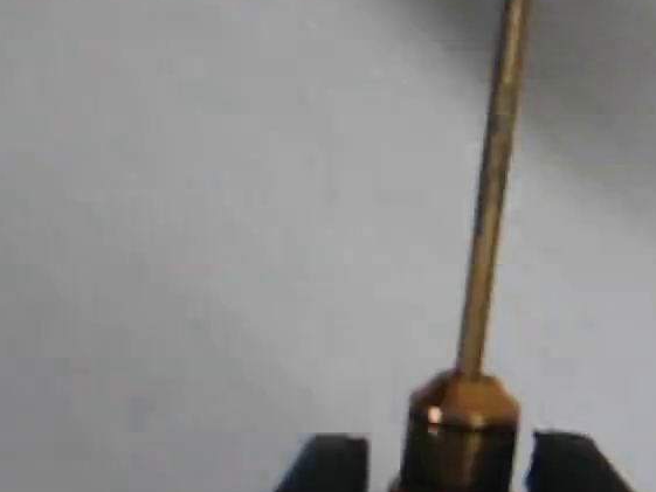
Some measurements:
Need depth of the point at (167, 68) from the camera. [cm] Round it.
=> That's 34 centimeters.
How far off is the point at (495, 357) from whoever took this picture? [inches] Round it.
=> 12 inches from the camera.
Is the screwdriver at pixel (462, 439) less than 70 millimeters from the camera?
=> No
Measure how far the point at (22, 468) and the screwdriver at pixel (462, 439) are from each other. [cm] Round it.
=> Around 24 centimeters, point to point.
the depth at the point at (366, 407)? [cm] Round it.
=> About 30 centimeters.
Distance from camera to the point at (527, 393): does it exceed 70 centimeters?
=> No
